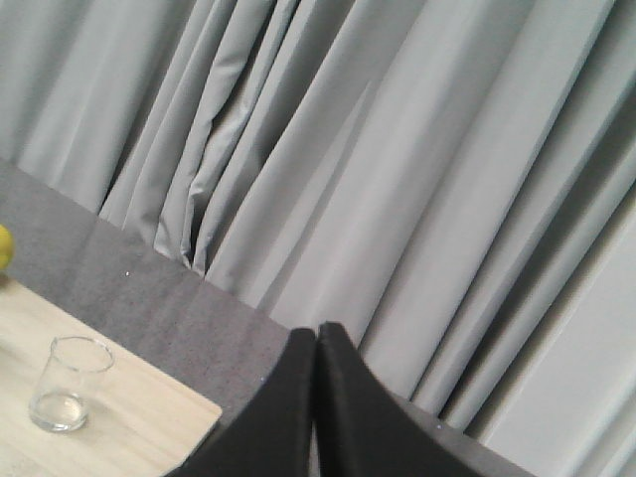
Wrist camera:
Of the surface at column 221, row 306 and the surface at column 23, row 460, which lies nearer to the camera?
the surface at column 23, row 460

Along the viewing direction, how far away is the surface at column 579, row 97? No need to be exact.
about 73 centimeters

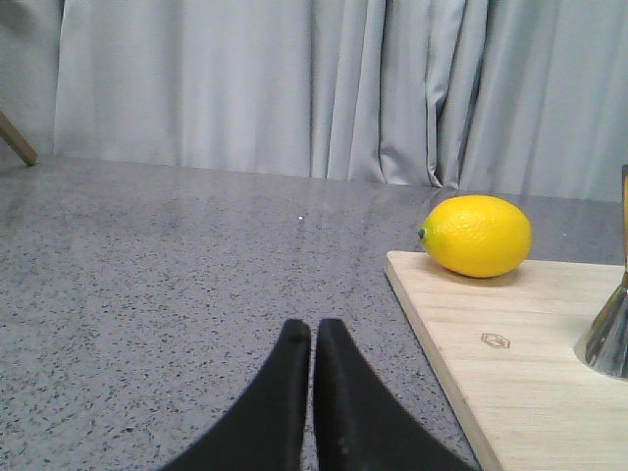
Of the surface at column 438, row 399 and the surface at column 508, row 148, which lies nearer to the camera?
the surface at column 438, row 399

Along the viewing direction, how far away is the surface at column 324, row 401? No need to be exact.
about 9 centimeters

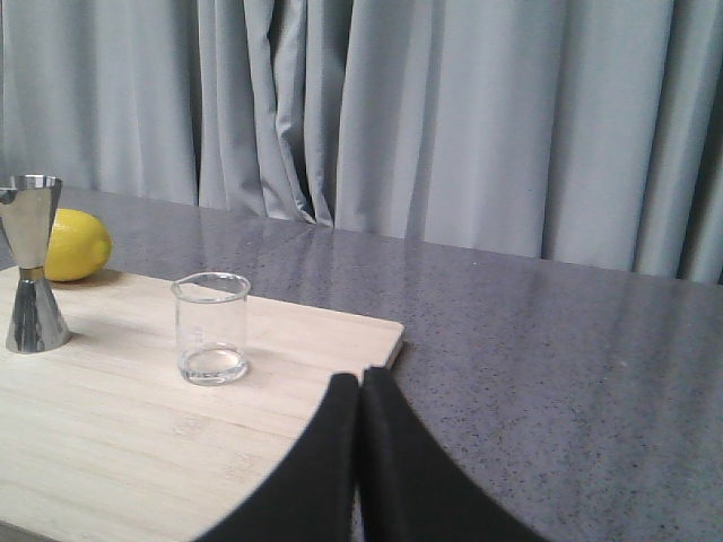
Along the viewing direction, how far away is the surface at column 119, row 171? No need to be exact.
about 92 centimeters

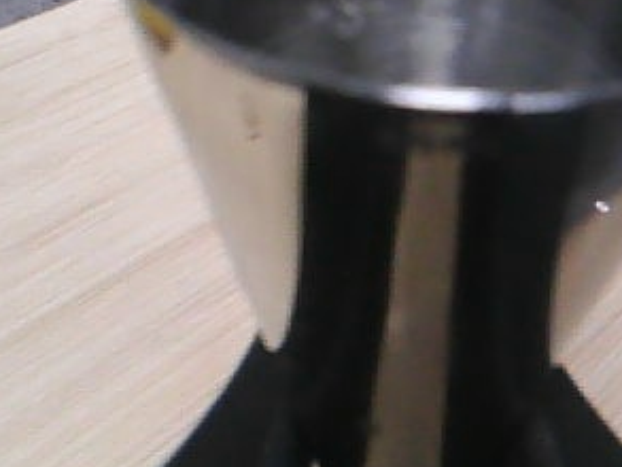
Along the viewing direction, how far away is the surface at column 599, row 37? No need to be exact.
about 9 centimeters

